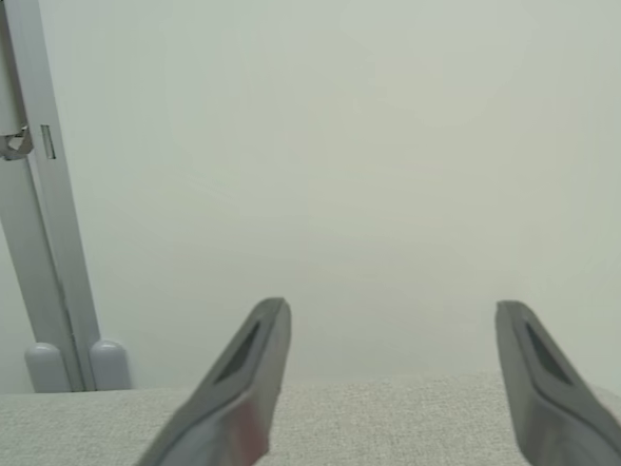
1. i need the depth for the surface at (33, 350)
66.0 cm
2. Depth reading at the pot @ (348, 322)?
Can't see any pot
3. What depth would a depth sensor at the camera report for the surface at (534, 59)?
58.1 cm
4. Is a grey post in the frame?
Yep
